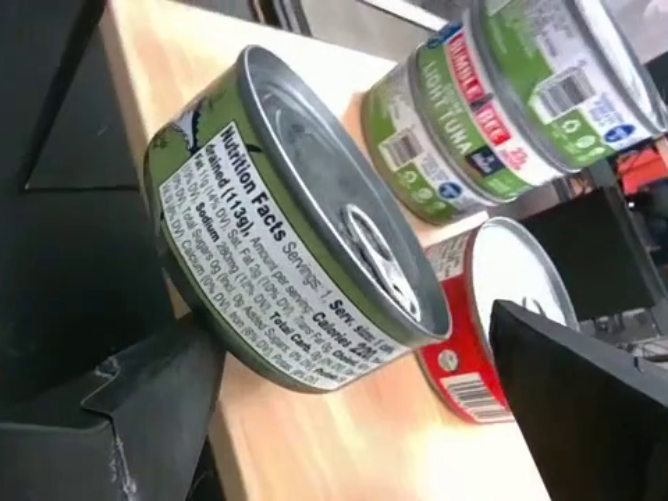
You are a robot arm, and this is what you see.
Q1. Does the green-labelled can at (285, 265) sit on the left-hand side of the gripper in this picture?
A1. yes

